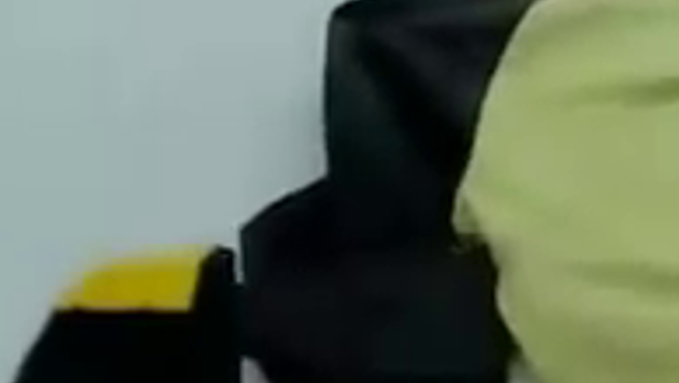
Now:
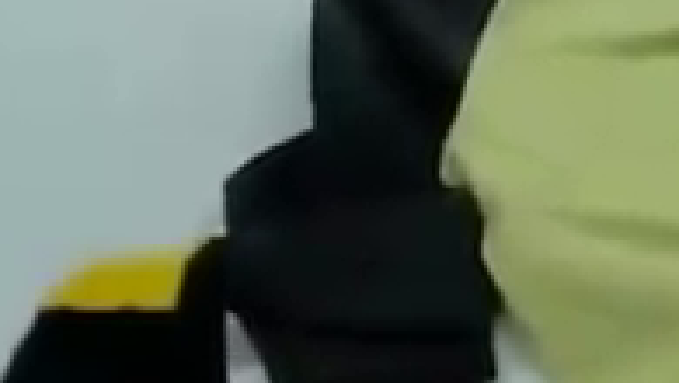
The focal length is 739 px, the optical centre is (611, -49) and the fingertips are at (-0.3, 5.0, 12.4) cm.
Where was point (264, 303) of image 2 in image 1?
[282, 351]
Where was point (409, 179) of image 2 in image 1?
[422, 229]
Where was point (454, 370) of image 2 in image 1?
out of view
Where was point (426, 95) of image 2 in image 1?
[438, 144]
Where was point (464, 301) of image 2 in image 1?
[480, 352]
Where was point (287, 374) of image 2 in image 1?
out of view
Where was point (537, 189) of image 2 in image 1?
[550, 239]
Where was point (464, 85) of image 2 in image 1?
[475, 134]
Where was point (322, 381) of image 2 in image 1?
out of view
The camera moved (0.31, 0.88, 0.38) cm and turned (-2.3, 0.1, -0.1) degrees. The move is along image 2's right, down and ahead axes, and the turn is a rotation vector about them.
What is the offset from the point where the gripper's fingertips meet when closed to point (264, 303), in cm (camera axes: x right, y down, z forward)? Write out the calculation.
In image 1: (282, 351)
Lens distortion: too large to triangulate
Estimated depth ≈ 18.7 cm
Right of the camera ≈ -10.5 cm
Down from the camera ≈ 10.6 cm
Offset = (right, down, depth) - fingertips = (-10.5, 10.6, 18.7) - (-0.3, 5.0, 12.4) = (-10.2, 5.6, 6.3) cm
If I closed now, would that point be between the fingertips? no
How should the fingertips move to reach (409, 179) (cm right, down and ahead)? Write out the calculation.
In image 1: (422, 229)
Lens distortion: too large to triangulate
Estimated depth ≈ 24.9 cm
Right of the camera ≈ -7.3 cm
Down from the camera ≈ 8.2 cm
Offset = (right, down, depth) - fingertips = (-7.3, 8.2, 24.9) - (-0.3, 5.0, 12.4) = (-7.0, 3.2, 12.5) cm
If I closed now, would that point be between the fingertips? no
